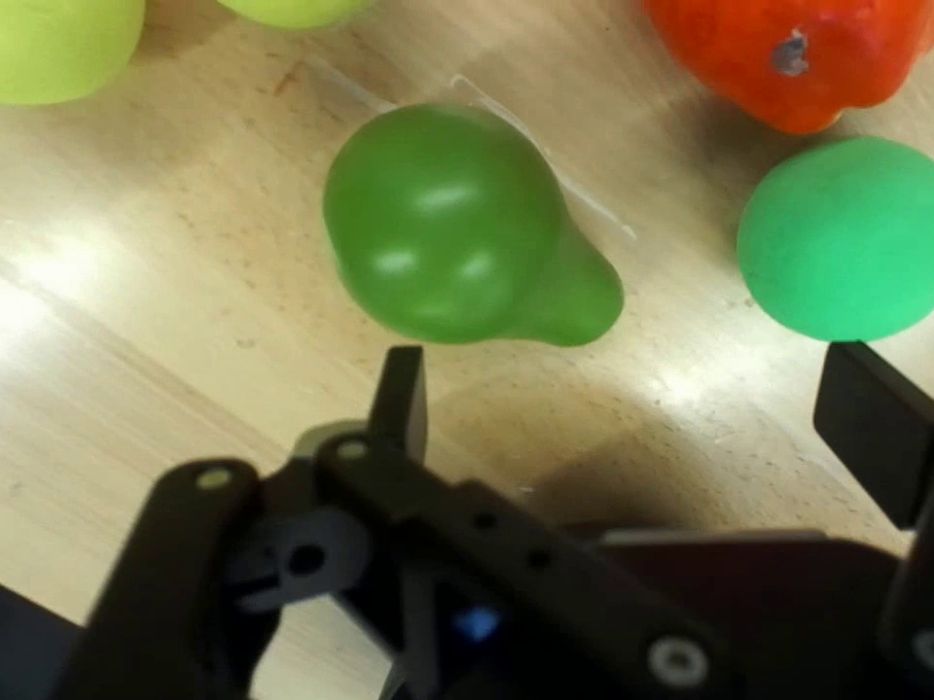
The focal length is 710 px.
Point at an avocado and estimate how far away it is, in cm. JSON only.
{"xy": [454, 223], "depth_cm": 18.1}
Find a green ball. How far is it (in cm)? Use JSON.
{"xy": [852, 238], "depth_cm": 18.8}
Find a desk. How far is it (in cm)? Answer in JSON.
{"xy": [181, 336], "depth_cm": 24.6}
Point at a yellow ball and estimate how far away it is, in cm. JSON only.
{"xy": [16, 45], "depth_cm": 16.9}
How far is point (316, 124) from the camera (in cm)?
22.3
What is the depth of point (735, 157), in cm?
22.7
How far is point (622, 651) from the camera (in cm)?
6.8
